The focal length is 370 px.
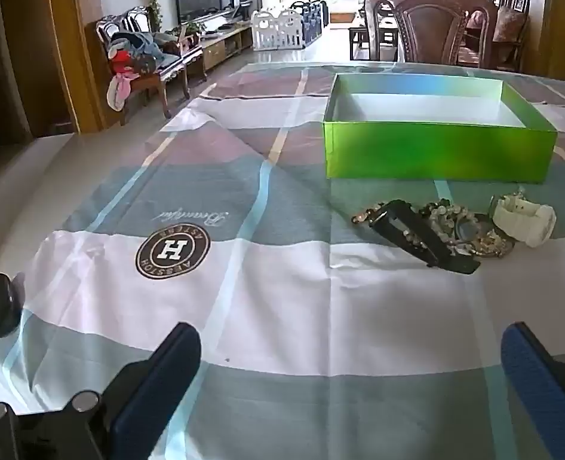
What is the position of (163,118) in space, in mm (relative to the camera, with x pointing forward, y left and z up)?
(3004, 1066, 947)

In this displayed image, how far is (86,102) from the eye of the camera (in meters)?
2.903

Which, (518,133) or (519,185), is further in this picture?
(519,185)

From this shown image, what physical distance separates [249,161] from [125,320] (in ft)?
0.866

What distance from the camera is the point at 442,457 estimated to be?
0.173m

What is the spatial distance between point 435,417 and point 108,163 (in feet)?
8.974

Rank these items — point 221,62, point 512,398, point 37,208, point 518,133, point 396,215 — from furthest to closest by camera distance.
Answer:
point 221,62 → point 37,208 → point 518,133 → point 396,215 → point 512,398

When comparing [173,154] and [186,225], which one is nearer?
[186,225]

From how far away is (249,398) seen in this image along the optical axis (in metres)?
0.228

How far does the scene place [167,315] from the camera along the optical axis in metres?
0.294

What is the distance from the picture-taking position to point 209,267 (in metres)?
0.333

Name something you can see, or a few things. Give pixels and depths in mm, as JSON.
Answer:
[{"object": "black strap", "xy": [424, 244], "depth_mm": 294}, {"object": "jewelry", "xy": [454, 232], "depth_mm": 320}, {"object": "cloth", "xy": [289, 307], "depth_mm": 286}, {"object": "green box", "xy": [439, 146], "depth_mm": 368}, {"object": "white watch", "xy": [525, 218], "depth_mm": 275}]

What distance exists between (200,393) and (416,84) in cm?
51.3

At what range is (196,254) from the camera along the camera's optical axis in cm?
35.1

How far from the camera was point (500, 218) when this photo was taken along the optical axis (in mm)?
292

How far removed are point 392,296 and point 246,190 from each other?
220mm

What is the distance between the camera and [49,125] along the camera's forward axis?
3.296 meters

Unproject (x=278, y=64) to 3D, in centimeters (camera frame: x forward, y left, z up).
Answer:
(88.0, 2.2, 42.1)
